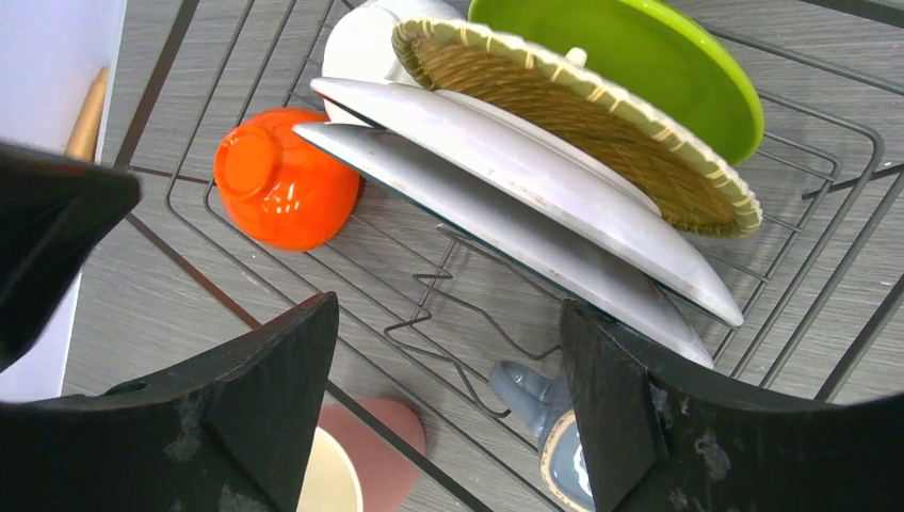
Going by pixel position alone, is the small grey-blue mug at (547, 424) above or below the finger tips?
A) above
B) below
B
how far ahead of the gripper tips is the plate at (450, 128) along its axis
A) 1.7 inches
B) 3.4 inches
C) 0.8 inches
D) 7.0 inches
C
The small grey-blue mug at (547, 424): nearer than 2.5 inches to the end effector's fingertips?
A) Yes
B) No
B
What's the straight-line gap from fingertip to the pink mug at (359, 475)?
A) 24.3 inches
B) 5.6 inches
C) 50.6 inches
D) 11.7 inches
B
